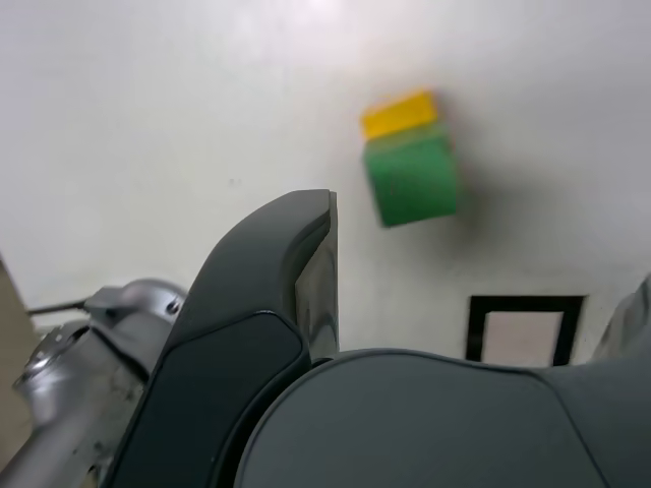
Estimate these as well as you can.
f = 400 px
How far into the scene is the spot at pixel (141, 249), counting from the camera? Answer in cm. 38.5 cm
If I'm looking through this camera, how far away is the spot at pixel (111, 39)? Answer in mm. 296 mm
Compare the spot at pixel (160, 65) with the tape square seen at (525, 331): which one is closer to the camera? the spot at pixel (160, 65)
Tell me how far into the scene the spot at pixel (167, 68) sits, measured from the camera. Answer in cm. 29.9 cm
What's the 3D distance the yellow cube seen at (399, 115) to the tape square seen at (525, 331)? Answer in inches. 9.1 in
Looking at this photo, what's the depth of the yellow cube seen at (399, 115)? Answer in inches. 10.6 in
